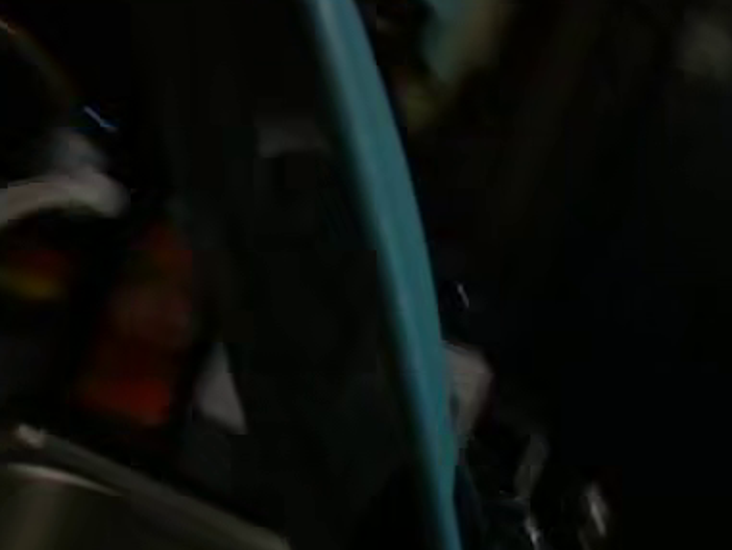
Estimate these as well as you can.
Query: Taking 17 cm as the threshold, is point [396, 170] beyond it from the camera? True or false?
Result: false
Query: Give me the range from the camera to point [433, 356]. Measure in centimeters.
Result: about 7.0 cm
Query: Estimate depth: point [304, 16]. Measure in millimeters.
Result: about 71 mm
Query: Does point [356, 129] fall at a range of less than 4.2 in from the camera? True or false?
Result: true
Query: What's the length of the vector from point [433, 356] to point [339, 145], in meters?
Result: about 0.020 m
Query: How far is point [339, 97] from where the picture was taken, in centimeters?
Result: about 7.0 cm
